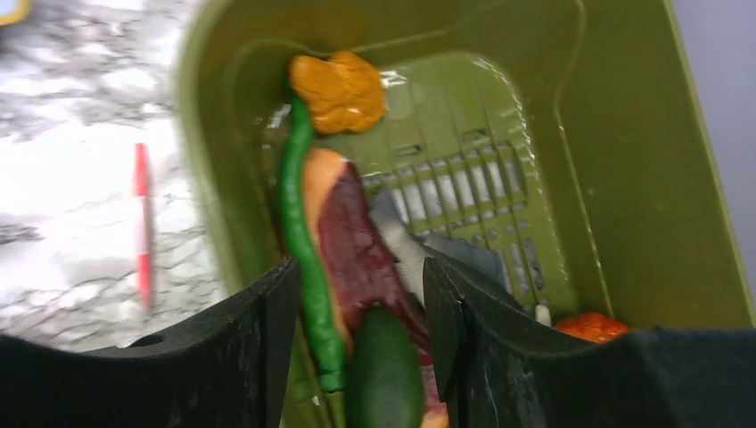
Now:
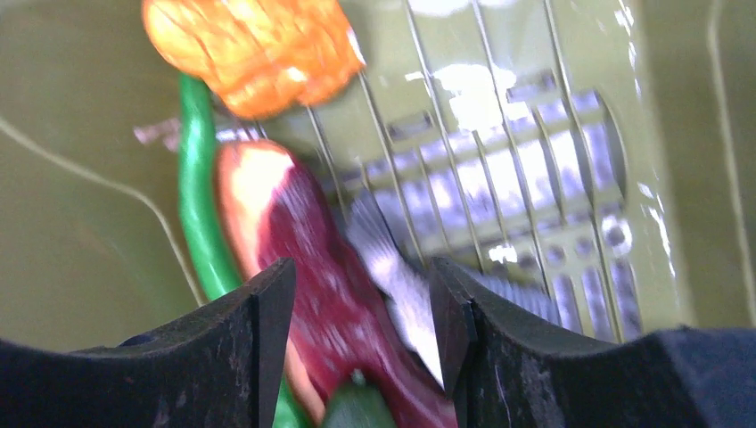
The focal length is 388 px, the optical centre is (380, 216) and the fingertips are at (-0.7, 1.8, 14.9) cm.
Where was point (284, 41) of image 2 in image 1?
[355, 92]
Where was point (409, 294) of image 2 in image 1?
[412, 254]
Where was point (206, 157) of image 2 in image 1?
[303, 150]
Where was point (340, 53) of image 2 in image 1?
[378, 104]
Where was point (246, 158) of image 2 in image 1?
[320, 156]
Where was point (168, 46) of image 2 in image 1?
[301, 82]
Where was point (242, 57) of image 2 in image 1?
[334, 95]
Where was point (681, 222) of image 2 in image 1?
[557, 214]
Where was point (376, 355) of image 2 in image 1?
[391, 293]
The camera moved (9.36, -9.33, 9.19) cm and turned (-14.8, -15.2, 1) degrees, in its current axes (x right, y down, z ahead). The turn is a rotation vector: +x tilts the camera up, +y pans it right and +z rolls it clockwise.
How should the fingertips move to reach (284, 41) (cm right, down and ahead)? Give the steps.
In image 1: (355, 92)
Lens distortion: small
Corrected for the turn = (355, 92) rotated by (14.8, 15.2, -1) degrees = (460, -36)
Disparity in x = 460 - 284 = 176 px
Pixels from centre = 460 - 380 = 80 px
Depth = (focal length · move right - pixels from centre · move ahead) / disparity = (388 · 9.36 - 80 · 9.19) / 176 = (3631.68 - 735.2) / 176 = 2896.48 / 176 = 16.5 cm
Right of the camera = (x - centre x) · depth / focal length = (284 - 380) · 16.5 / 388 = -4.1 cm
Down from the camera = (y - centre y) · depth / focal length = (41 - 216) · 16.5 / 388 = -7.4 cm
Offset = (right, down, depth) - fingertips = (-4.1, -7.4, 16.5) - (-0.7, 1.8, 14.9) = (-3.4, -9.2, 1.6) cm
If I closed now, would that point be between the fingertips? no
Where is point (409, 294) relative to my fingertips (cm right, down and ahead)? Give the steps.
In image 1: (412, 254)
Lens distortion: small
Corrected for the turn = (412, 254) rotated by (14.8, 15.2, -1) degrees = (522, 150)
Disparity in y = 150 - 294 = -144 px
Pixels from centre = 150 - 216 = -66 px
Depth = (focal length · move down - pixels from centre · move ahead) / disparity = (388 · (-9.33) - (-66) · 9.19) / (-144) = (-3620.04 - (-606.54)) / (-144) = -3013.5 / (-144) = 20.9 cm
Right of the camera = (x - centre x) · depth / focal length = (409 - 380) · 20.9 / 388 = 1.6 cm
Down from the camera = (y - centre y) · depth / focal length = (294 - 216) · 20.9 / 388 = 4.2 cm
Offset = (right, down, depth) - fingertips = (1.6, 4.2, 20.9) - (-0.7, 1.8, 14.9) = (2.3, 2.4, 6.0) cm
If I closed now, would that point be between the fingertips? no
